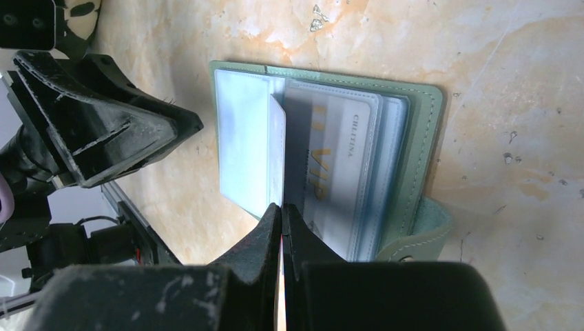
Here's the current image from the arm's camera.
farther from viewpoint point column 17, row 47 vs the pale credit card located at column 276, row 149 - point column 17, row 47
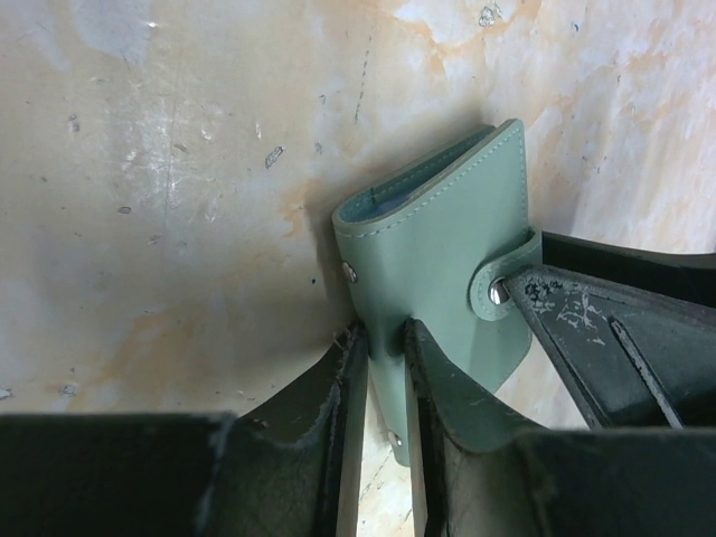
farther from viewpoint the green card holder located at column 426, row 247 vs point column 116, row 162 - the green card holder located at column 426, row 247
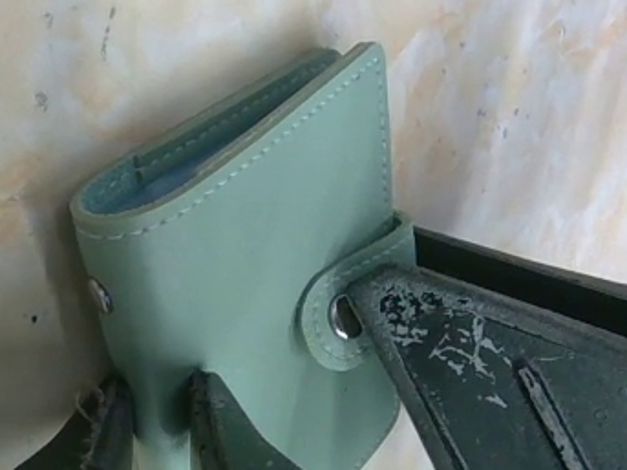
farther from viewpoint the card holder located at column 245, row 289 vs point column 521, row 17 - point column 521, row 17
